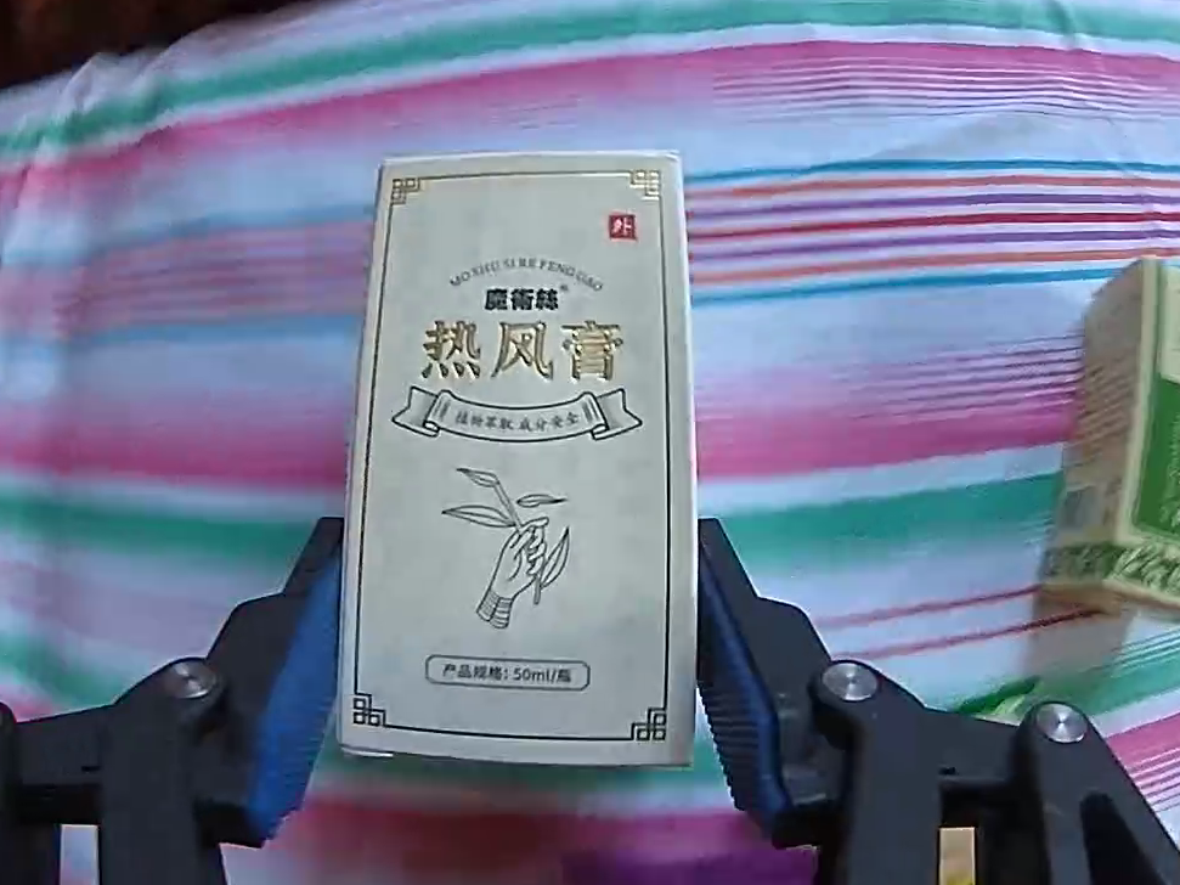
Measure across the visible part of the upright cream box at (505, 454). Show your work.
Physical span: about 5.1 cm
Edges: (350, 449), (694, 462)
Apparent span = sqrt((694 - 350)^2 + (462 - 449)^2) = 344 px
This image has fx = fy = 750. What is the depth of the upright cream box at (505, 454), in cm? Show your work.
Depth = focal length * physical span / apparent span = 750 * 5.1 / 344 = 11.1 cm
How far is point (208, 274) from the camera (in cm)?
19.4
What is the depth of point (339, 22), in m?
0.218
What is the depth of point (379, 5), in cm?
21.7
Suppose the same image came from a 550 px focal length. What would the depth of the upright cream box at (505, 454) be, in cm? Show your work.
Depth = focal length * physical span / apparent span = 550 * 5.1 / 344 = 8.2 cm
